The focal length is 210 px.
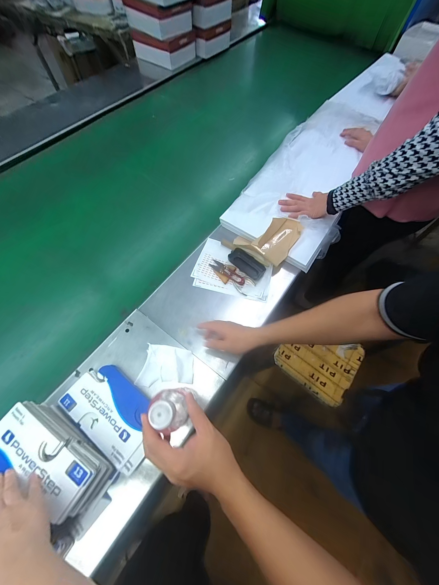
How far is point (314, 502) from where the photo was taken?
0.937 m

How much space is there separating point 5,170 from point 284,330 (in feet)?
3.921

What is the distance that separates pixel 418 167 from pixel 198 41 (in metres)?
1.513

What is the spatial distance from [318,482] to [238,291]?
1.004 metres

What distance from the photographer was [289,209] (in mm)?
674

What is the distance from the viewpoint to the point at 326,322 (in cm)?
36.8

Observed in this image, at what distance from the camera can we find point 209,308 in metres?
0.572

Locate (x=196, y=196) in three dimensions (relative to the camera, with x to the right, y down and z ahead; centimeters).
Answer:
(-8.5, -36.0, 80.2)

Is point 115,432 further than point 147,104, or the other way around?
point 147,104

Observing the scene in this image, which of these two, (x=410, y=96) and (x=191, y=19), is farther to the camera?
(x=191, y=19)

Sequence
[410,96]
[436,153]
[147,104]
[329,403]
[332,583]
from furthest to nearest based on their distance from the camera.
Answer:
[147,104] → [329,403] → [410,96] → [436,153] → [332,583]

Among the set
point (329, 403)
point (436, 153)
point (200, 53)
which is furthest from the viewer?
point (200, 53)

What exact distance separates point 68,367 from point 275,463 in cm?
102.1

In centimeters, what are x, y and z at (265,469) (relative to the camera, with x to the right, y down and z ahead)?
(21.7, 84.5, 101.3)

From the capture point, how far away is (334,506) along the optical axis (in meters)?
0.912

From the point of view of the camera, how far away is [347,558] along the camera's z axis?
86.0 centimetres

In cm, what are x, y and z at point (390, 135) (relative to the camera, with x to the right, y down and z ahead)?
(43.7, -40.0, 54.3)

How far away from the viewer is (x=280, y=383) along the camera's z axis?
1.128m

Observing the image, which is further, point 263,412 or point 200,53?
point 200,53

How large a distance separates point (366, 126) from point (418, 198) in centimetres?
49.4

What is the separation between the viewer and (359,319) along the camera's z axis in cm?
34.6

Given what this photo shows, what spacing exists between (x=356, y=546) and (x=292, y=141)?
1.626 metres

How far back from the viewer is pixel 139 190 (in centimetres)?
76.9
